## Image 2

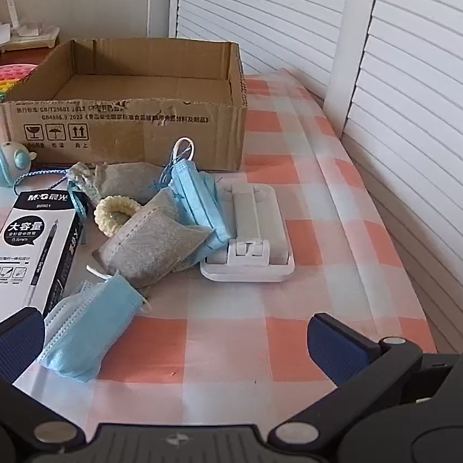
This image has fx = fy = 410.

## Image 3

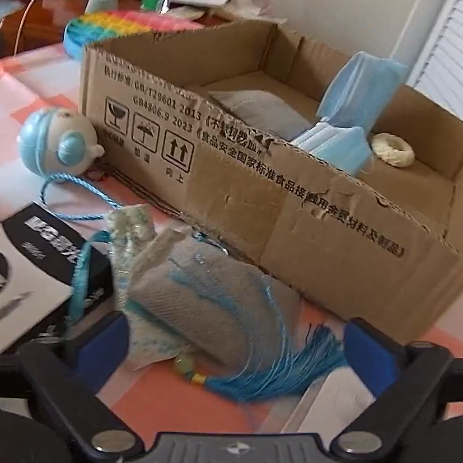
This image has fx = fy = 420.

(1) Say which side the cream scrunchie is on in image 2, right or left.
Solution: Left
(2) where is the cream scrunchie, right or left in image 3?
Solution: Right
